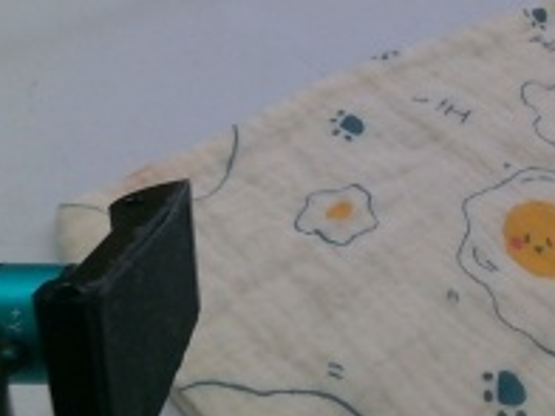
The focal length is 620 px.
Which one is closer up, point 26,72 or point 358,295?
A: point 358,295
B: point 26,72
A: point 358,295
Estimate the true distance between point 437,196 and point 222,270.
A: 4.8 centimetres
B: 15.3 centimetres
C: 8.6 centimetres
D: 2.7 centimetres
C: 8.6 centimetres
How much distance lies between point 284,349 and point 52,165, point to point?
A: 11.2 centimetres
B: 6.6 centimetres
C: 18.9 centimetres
A: 11.2 centimetres
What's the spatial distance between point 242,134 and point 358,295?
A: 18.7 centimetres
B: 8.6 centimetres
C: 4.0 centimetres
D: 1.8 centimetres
B: 8.6 centimetres
